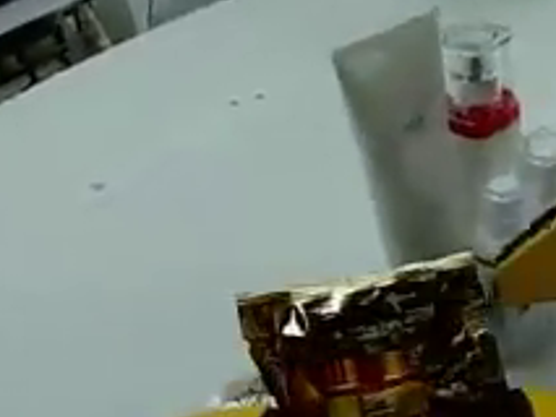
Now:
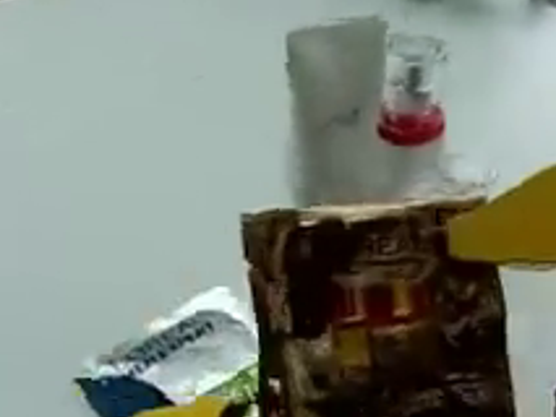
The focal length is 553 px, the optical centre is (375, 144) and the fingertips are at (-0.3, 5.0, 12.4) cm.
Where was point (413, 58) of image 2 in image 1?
[472, 48]
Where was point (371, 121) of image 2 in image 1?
[440, 121]
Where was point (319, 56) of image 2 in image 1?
[370, 68]
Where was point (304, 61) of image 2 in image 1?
[355, 77]
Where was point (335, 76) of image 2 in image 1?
[390, 86]
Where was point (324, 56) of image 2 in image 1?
[376, 67]
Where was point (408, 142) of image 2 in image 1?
[483, 133]
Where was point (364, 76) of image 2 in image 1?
[421, 80]
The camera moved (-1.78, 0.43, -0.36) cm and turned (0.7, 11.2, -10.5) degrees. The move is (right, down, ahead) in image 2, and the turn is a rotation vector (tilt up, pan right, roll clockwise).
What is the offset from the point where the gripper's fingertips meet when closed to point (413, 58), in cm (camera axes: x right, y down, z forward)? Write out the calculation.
Match in image 1: (472, 48)
Lens distortion: small
Without the rotation = (472, 48) rotated by (-0.7, -11.2, 10.5) degrees = (378, 66)
Disparity in x = 378 - 413 = -35 px
Pixels from centre = 378 - 375 = 3 px
Depth = (focal length × move right - pixels from centre × move ahead) / disparity = (553 × (-1.78) - 3 × (-0.36)) / (-35) = (-984.34 - (-1.08)) / (-35) = -983.26 / (-35) = 28.1 cm
Right of the camera = (x - centre x) × depth / focal length = (413 - 375) × 28.1 / 553 = 1.9 cm
Down from the camera = (y - centre y) × depth / focal length = (58 - 144) × 28.1 / 553 = -4.4 cm
From the fingertips = (right, down, depth) - fingertips = (1.9, -4.4, 28.1) - (-0.3, 5.0, 12.4) = (2.2, -9.4, 15.7) cm
Would the fingertips close on that exact spot? no
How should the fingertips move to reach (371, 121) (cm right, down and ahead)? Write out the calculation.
Match in image 1: (440, 121)
Lens distortion: small
Without the rotation = (440, 121) rotated by (-0.7, -11.2, 10.5) degrees = (335, 130)
Disparity in x = 335 - 371 = -36 px
Pixels from centre = 335 - 375 = -40 px
Depth = (focal length × move right - pixels from centre × move ahead) / disparity = (553 × (-1.78) - (-40) × (-0.36)) / (-36) = (-984.34 - 14.4) / (-36) = -998.74 / (-36) = 27.7 cm
Right of the camera = (x - centre x) × depth / focal length = (371 - 375) × 27.7 / 553 = -0.2 cm
Down from the camera = (y - centre y) × depth / focal length = (121 - 144) × 27.7 / 553 = -1.2 cm
From the fingertips = (right, down, depth) - fingertips = (-0.2, -1.2, 27.7) - (-0.3, 5.0, 12.4) = (0.1, -6.2, 15.3) cm
Would the fingertips close on that exact spot? no
